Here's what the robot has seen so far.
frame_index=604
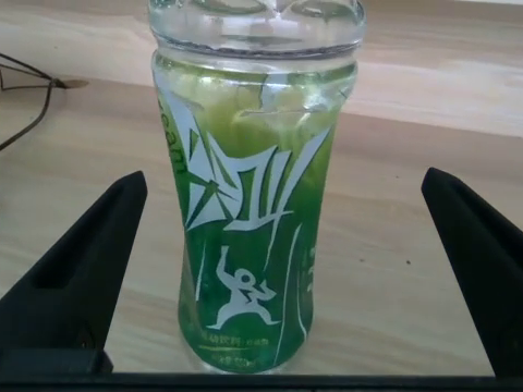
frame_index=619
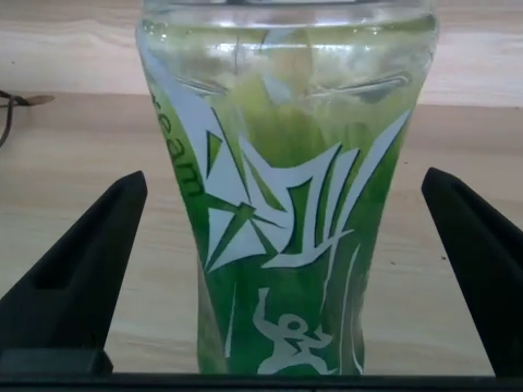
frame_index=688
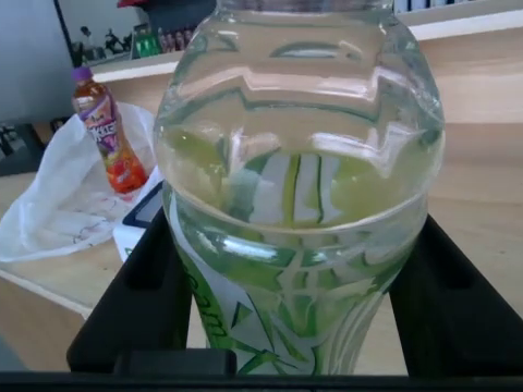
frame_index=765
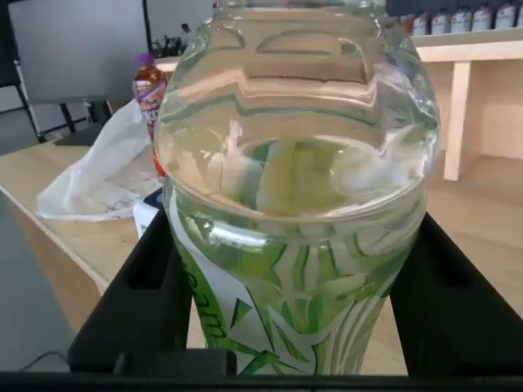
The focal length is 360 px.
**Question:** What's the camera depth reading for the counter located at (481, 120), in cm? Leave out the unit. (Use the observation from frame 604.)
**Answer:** 46.0

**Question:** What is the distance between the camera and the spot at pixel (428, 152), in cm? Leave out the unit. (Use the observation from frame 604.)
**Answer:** 41.3

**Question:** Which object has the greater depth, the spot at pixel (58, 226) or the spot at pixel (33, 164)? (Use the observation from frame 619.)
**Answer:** spot at pixel (33, 164)

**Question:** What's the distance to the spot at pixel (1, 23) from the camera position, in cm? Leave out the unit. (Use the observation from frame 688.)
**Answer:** 84.6

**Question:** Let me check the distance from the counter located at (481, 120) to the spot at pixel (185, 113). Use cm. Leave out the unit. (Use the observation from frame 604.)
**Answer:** 47.8

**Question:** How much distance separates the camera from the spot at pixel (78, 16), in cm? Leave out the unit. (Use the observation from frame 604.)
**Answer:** 56.4

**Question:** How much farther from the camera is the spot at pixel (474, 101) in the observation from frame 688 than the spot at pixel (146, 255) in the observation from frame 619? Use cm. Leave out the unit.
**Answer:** 29.5

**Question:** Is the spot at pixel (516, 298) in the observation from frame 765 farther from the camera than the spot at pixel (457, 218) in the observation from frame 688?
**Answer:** No.

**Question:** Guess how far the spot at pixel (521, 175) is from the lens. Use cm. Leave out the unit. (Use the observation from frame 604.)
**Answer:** 37.8

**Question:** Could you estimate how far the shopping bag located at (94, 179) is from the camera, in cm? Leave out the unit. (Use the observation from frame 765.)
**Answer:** 64.9

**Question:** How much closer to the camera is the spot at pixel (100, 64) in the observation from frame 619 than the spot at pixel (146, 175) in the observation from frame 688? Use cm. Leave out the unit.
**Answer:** 14.8

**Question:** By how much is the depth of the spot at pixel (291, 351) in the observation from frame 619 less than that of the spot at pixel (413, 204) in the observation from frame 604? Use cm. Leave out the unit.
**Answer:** 22.4

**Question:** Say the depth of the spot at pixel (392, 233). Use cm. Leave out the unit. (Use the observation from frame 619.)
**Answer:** 25.8

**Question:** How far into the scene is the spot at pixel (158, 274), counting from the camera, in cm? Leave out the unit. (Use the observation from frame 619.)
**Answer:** 23.4

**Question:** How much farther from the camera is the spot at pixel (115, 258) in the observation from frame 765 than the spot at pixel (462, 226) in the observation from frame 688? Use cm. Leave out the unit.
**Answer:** 9.0

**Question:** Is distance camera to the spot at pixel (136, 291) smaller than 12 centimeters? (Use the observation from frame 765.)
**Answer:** Yes.

